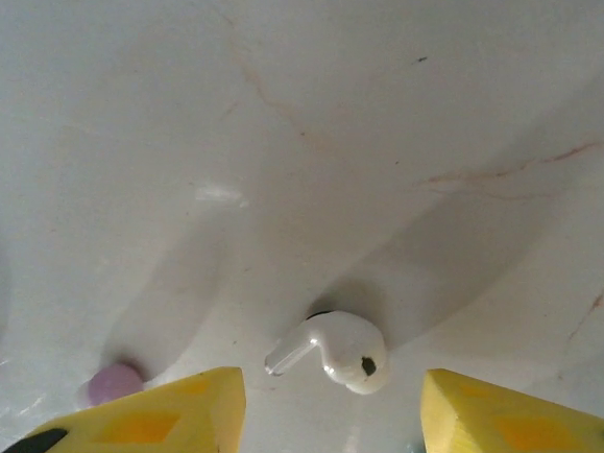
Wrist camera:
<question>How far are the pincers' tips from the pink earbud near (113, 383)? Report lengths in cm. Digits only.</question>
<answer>7.1</answer>
